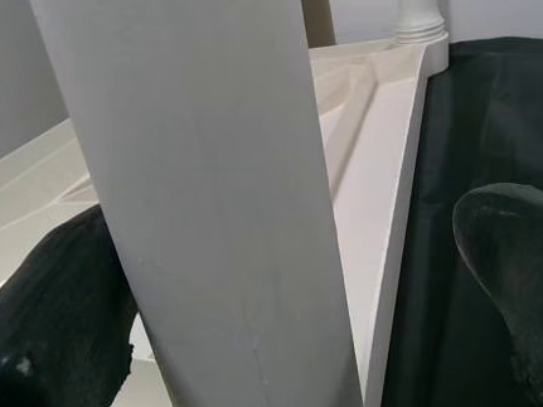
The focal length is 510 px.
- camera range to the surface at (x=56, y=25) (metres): 0.061
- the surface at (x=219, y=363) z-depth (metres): 0.077
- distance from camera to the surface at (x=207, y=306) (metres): 0.073
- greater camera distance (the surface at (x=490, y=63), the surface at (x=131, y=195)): surface at (x=490, y=63)
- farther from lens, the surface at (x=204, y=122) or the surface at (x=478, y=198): surface at (x=478, y=198)
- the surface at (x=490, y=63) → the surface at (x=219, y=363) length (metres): 0.525
